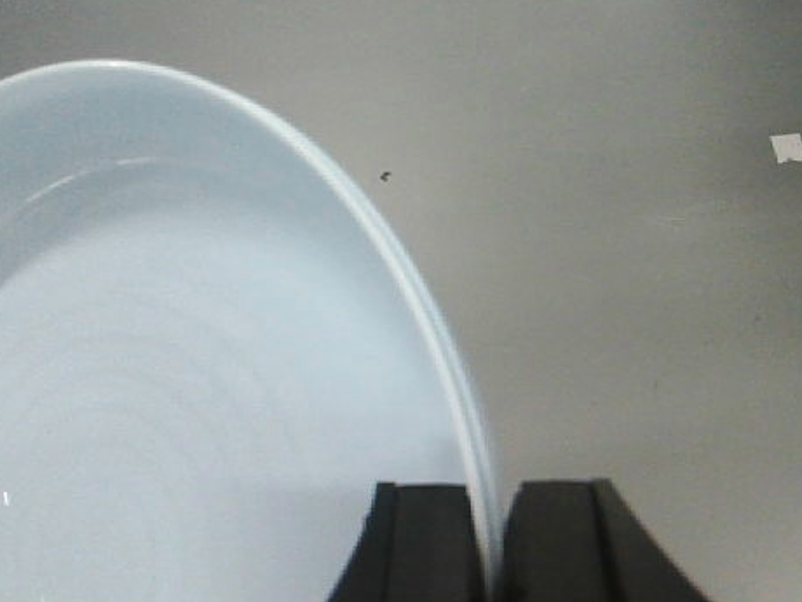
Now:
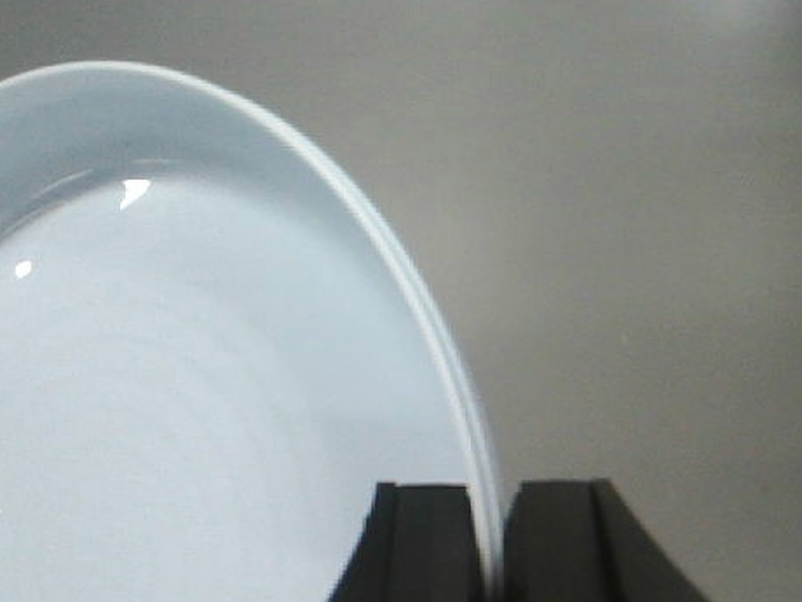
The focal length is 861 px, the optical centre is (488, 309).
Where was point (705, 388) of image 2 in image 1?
[663, 343]
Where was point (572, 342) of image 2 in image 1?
[535, 305]
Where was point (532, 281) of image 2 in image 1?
[496, 249]
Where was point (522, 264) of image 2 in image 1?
[486, 233]
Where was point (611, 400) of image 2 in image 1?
[573, 357]
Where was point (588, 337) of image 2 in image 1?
[551, 300]
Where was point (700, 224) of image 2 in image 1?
[656, 191]
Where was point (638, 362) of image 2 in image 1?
[599, 321]
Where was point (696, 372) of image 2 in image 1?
[654, 329]
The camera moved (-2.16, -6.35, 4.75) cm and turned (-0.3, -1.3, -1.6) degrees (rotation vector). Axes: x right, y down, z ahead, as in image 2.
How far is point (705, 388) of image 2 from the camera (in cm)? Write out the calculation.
In image 1: (663, 343)
Lens distortion: small
With the camera's turn undone = (663, 343) rotated by (0.3, 1.3, 1.6) degrees = (682, 344)
Disparity in y = 344 − 388 = -44 px
Pixels from centre = 344 − 309 = 35 px
Depth = (focal length × move down − pixels from centre × move ahead) ÷ disparity = (861 × (-6.35) − 35 × 4.75) ÷ (-44) = (-5467.35 − 166.25) ÷ (-44) = -5633.6 ÷ (-44) = 128.0 cm
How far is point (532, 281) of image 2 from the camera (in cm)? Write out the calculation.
In image 1: (496, 249)
Lens distortion: small
With the camera's turn undone = (496, 249) rotated by (0.3, 1.3, 1.6) degrees = (517, 245)
Disparity in y = 245 − 281 = -36 px
Pixels from centre = 245 − 309 = -64 px
Depth = (focal length × move down − pixels from centre × move ahead) ÷ disparity = (861 × (-6.35) − (-64) × 4.75) ÷ (-36) = (-5467.35 − (-304)) ÷ (-36) = -5163.35 ÷ (-36) = 143.4 cm
